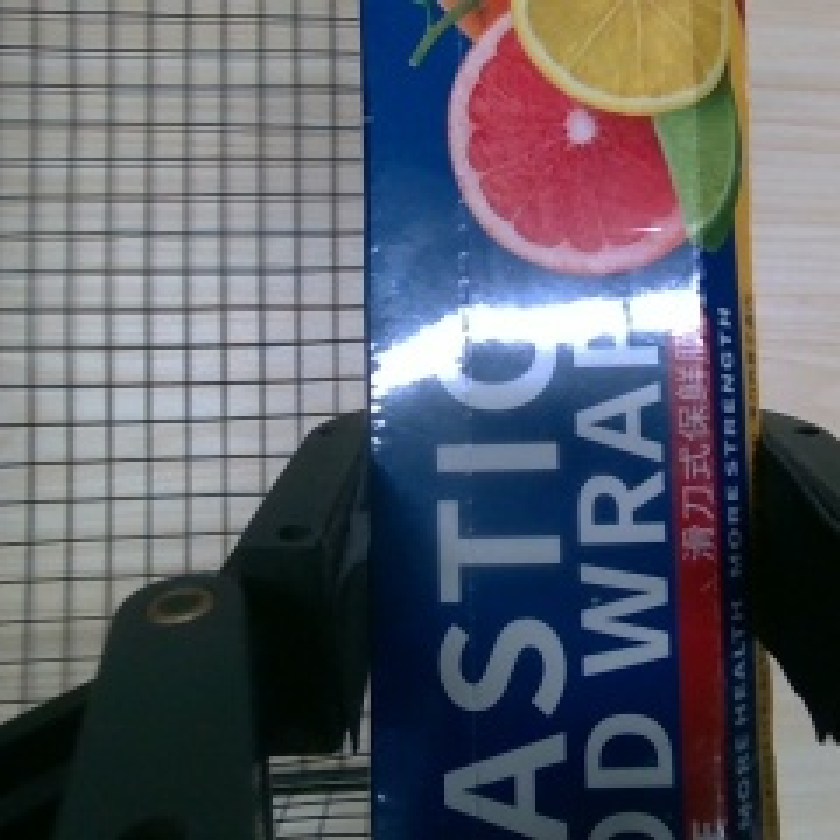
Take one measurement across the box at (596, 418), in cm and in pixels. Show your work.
Actual size ~ 4.4 cm
Edge pixels: (372, 421), (754, 417)
Apparent size = sqrt((754 - 372)**2 + (421 - 417)**2) = 382 px
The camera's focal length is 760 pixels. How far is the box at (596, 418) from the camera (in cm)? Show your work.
Distance = focal length * actual size / apparent size = 760 * 4.4 / 382 = 8.8 cm
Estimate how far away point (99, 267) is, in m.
0.258
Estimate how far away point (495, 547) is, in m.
0.087
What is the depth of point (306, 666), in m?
0.074
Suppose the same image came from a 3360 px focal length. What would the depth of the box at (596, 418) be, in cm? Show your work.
Distance = focal length * actual size / apparent size = 3360 * 4.4 / 382 = 38.7 cm
